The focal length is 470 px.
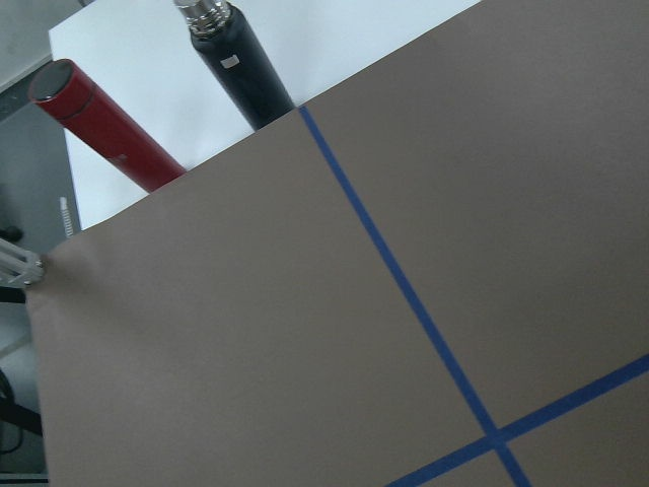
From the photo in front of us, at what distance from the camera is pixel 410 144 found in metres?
0.480

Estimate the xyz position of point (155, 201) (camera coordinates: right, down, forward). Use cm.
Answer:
(-20.0, -5.3, 55.7)

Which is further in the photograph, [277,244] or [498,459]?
[277,244]

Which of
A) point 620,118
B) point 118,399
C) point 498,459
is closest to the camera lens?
point 498,459

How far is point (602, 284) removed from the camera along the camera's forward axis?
1.215 feet

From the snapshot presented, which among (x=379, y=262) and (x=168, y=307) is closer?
(x=379, y=262)

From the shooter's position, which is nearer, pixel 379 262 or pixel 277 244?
pixel 379 262

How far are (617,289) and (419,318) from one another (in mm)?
154

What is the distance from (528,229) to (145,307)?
0.385m

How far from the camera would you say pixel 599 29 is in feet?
1.530

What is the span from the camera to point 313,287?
447 mm

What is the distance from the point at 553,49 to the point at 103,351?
1.820ft

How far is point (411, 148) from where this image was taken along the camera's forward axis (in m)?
0.477

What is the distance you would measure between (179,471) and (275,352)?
131mm

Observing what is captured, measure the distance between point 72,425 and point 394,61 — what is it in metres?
0.513

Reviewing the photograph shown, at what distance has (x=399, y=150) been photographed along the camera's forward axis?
48.1 centimetres

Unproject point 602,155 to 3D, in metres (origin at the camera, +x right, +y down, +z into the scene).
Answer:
(0.244, -0.079, 0.413)

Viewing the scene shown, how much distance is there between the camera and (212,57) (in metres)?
0.536

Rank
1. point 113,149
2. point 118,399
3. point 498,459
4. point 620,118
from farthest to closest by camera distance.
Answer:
point 113,149, point 118,399, point 620,118, point 498,459

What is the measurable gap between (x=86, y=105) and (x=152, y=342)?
0.269m

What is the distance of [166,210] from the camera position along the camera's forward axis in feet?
1.789

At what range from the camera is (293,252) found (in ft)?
1.545

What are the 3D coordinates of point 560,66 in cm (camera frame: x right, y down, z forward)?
(23.2, -17.7, 46.3)
